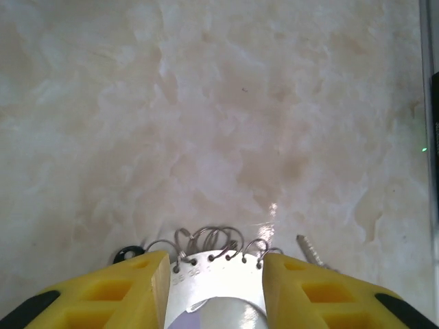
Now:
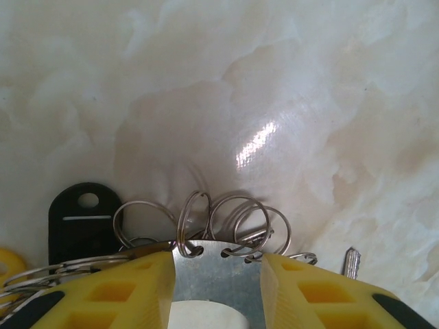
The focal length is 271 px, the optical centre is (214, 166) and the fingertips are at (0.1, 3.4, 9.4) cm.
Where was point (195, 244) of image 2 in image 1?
[191, 258]
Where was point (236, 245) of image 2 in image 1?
[217, 251]
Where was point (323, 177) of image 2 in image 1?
[247, 199]
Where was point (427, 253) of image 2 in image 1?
[354, 219]
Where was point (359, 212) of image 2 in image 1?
[284, 211]
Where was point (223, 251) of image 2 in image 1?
[208, 257]
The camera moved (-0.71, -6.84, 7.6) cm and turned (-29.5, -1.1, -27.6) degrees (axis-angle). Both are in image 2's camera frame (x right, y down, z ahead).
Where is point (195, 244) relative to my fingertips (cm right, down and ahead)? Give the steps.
Same point in image 1: (191, 258)
Lens distortion: small
Without the rotation = (191, 258) rotated by (29.5, 1.1, 27.6) degrees = (191, 100)
Shift in y = 100 - 244 = -144 px
Pixels from centre = 100 - 166 = -66 px
Depth = (focal length * move down - pixels from centre * move ahead) / shift = (271 * (-6.84) - (-66) * 7.6) / (-144) = (-1853.64 - (-501.6)) / (-144) = -1352.04 / (-144) = 9.4 cm
Right of the camera = (x - centre x) * depth / focal length = (195 - 214) * 9.4 / 271 = -0.7 cm
Down from the camera = (y - centre y) * depth / focal length = (244 - 166) * 9.4 / 271 = 2.7 cm
Offset = (right, down, depth) - fingertips = (-0.7, 2.7, 9.4) - (0.1, 3.4, 9.4) = (-0.8, -0.7, 0.0) cm
Is that point where the fingertips would close? yes
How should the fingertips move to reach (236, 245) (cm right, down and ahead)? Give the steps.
Same point in image 1: (217, 251)
Lens distortion: small
Without the rotation = (217, 251) rotated by (29.5, 1.1, 27.6) degrees = (216, 106)
Shift in y = 106 - 245 = -139 px
Pixels from centre = 106 - 166 = -60 px
Depth = (focal length * move down - pixels from centre * move ahead) / shift = (271 * (-6.84) - (-60) * 7.6) / (-139) = (-1853.64 - (-456)) / (-139) = -1397.64 / (-139) = 10.1 cm
Right of the camera = (x - centre x) * depth / focal length = (236 - 214) * 10.1 / 271 = 0.8 cm
Down from the camera = (y - centre y) * depth / focal length = (245 - 166) * 10.1 / 271 = 2.9 cm
Offset = (right, down, depth) - fingertips = (0.8, 2.9, 10.1) - (0.1, 3.4, 9.4) = (0.7, -0.5, 0.7) cm
Is that point where the fingertips would close? maybe
